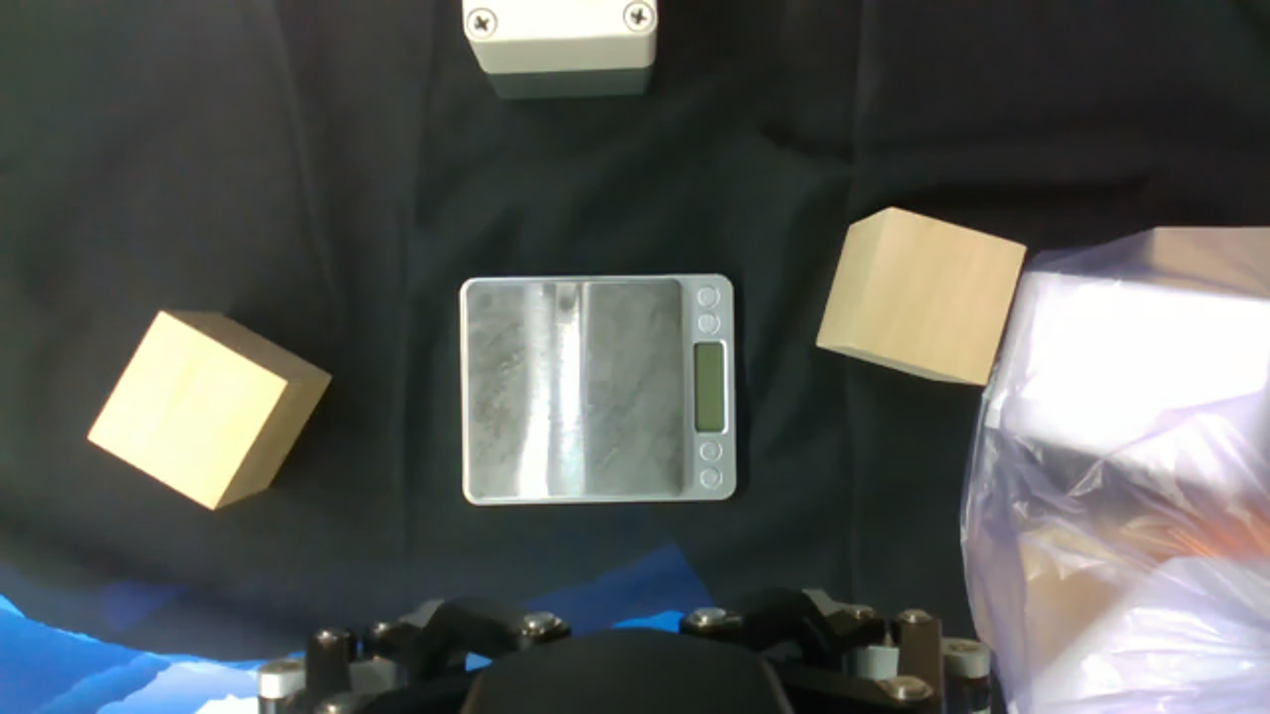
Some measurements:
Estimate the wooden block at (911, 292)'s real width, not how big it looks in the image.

Around 7.2 cm

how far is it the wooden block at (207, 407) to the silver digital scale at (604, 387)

Around 16.5 cm

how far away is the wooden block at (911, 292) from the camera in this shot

Around 36.9 cm

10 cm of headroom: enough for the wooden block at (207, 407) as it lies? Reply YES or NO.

YES

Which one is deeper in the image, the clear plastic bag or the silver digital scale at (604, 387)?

The silver digital scale

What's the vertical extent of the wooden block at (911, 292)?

Around 5.5 cm

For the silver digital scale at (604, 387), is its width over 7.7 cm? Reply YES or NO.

YES

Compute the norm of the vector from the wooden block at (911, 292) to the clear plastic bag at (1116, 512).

Around 11.1 cm

